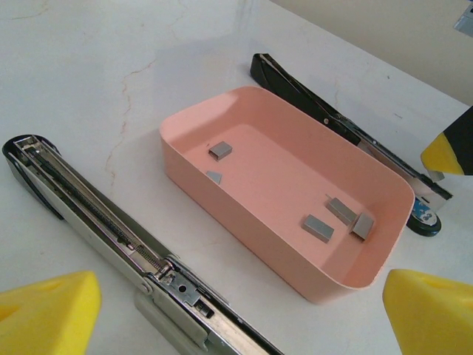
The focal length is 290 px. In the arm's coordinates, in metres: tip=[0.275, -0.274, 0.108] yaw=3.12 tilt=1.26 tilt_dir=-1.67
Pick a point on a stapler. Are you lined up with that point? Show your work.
Stapler: pixel (186, 310)
Where the gripper would land, going straight down: (208, 348)
Error right in the picture ≈ -0.013 m
Error up in the picture ≈ 0.016 m
Picture right, in the arm's axes = (cos(yaw), sin(yaw)) = (cos(3.12), sin(3.12)) = (-1.000, 0.022)
Picture up, in the arm's axes = (-sin(yaw), cos(yaw)) = (-0.022, -1.000)
Move = error right * picture right + error up * picture up = -0.013 * (-1.000, 0.022) + 0.016 * (-0.022, -1.000) = (0.013, -0.016) m
Target = tip + move = (0.275, -0.274) + (0.013, -0.016) = (0.288, -0.290) m
Length of the move = sqrt(0.013^2 + (-0.016)^2) = 0.021 m
Lined up (within 0.02 m)? 0.021 >= 0.02, so no
